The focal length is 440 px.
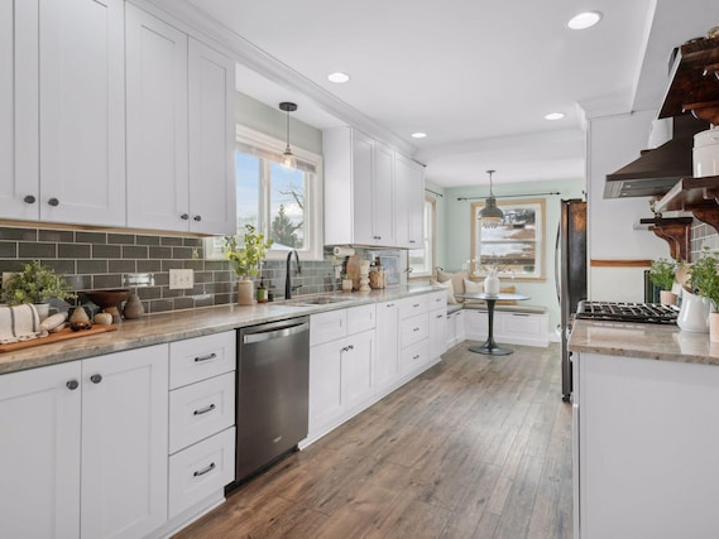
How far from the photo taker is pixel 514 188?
6822 mm

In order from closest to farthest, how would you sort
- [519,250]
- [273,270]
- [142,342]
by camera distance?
[142,342] < [273,270] < [519,250]

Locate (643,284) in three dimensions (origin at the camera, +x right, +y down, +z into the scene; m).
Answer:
(2.29, 0.12, 3.47)

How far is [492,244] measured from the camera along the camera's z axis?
6.99 metres

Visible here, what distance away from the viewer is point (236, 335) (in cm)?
217

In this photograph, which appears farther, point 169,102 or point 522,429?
point 522,429

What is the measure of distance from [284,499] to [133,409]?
913mm

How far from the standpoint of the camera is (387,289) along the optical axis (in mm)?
4561

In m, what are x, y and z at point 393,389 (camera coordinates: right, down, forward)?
(0.31, 1.08, 3.93)

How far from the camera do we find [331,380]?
2.98 meters

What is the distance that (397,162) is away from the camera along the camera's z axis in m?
4.67

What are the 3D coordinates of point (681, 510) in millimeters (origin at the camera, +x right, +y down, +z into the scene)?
(1032, 772, 1376)

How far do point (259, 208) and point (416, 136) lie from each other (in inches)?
80.5

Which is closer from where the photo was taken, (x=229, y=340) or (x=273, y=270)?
(x=229, y=340)

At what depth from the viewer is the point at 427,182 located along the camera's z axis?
664cm

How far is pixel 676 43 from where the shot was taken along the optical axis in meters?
2.37

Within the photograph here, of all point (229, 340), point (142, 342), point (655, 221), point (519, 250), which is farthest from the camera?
point (519, 250)

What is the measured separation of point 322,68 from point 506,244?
4.75m

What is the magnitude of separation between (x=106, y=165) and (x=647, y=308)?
299 centimetres

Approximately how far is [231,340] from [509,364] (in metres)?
3.68

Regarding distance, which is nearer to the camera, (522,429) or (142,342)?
(142,342)

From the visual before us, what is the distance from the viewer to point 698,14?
2062 millimetres

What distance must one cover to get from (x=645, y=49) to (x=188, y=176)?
2.67 meters
